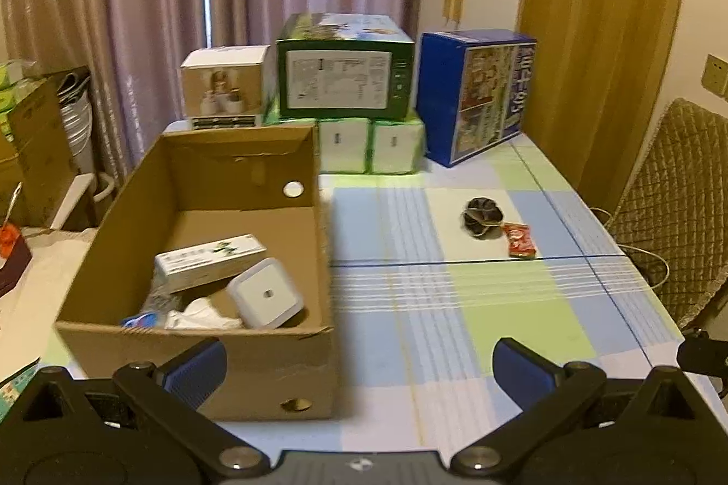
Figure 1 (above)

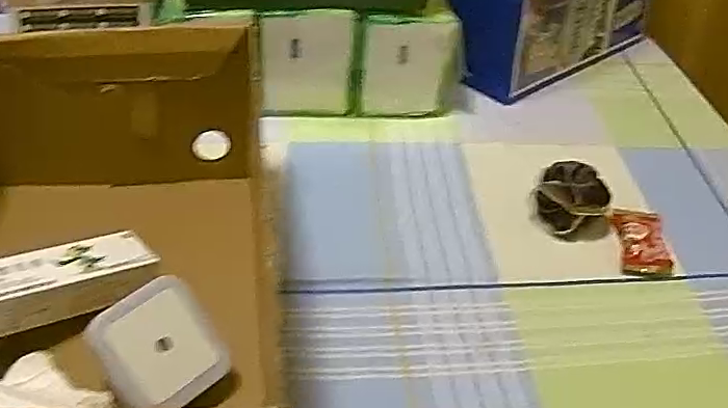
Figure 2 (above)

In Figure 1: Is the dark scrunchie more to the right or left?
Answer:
right
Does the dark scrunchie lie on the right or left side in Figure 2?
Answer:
right
